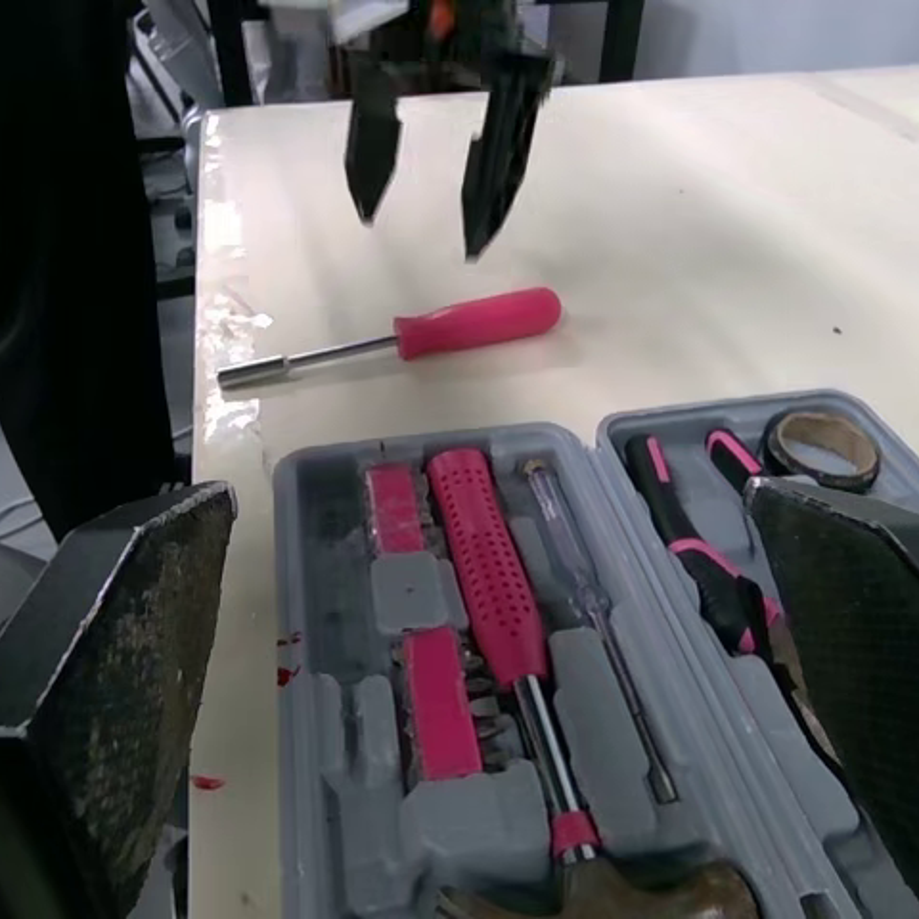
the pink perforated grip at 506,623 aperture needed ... 2.1 centimeters
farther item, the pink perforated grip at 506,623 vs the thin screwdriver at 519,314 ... The thin screwdriver
